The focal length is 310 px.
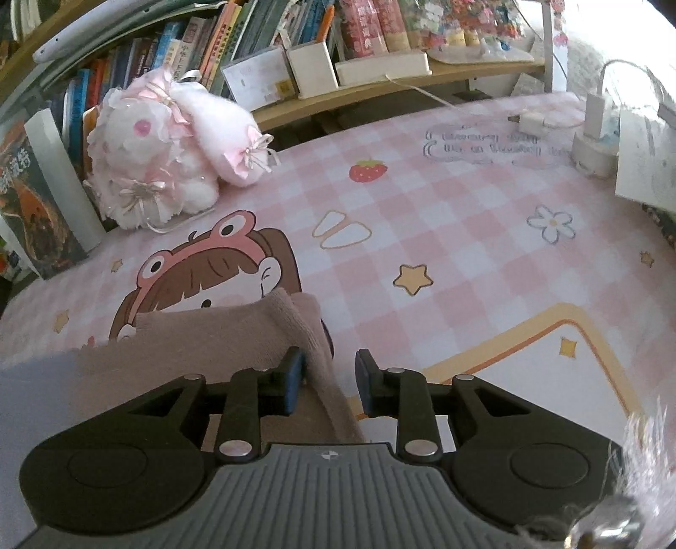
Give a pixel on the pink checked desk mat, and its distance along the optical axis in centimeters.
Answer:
[443,219], 22.8 centimeters

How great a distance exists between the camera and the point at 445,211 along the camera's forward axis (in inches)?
9.16

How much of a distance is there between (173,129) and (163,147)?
0.80 inches

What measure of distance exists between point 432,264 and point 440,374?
0.255 ft

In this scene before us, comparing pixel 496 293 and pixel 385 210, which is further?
pixel 385 210

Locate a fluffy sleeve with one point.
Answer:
[641,465]

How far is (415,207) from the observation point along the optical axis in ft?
0.801

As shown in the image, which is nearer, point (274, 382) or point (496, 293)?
point (274, 382)

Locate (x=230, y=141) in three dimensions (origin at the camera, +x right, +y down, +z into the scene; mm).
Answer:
(-97, -141, 285)

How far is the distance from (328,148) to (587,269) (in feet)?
0.952

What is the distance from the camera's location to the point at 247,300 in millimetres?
228

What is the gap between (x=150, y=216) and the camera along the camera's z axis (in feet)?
1.024

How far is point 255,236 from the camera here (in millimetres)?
272

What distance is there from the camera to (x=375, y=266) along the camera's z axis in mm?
218

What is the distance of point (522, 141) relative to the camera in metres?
0.267

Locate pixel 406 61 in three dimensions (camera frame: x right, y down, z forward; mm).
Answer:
(104, -288, 330)

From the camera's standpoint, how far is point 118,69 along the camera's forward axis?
0.294 metres

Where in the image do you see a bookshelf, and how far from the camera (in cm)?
[367,93], 34.6 cm

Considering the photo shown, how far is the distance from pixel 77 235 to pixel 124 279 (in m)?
0.133

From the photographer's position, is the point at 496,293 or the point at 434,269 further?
the point at 434,269
